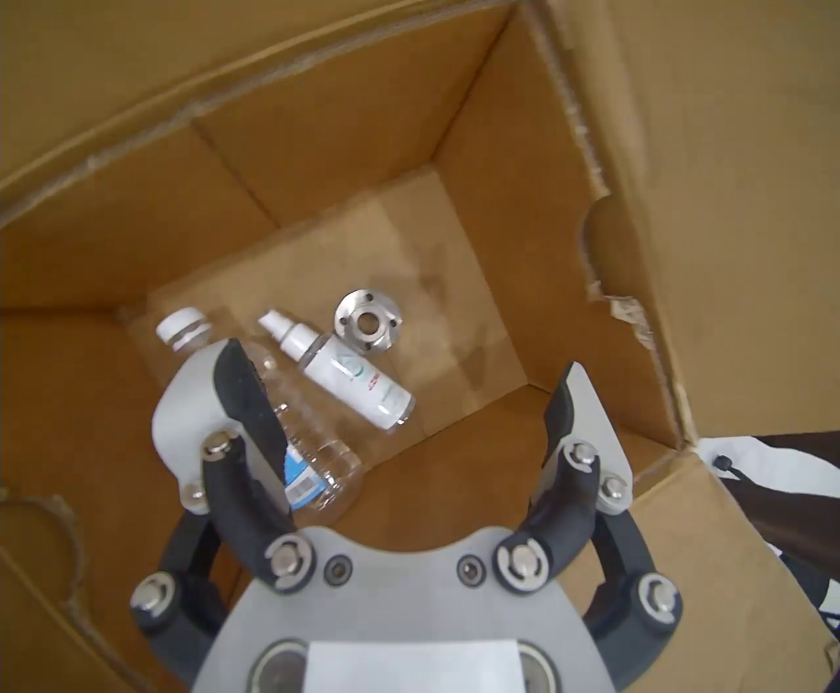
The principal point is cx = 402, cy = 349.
Measured from the camera, what are the coordinates of the bottle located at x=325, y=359 along x right, y down, z forward? Please use inches.
(-2.5, 0.3, 9.3)
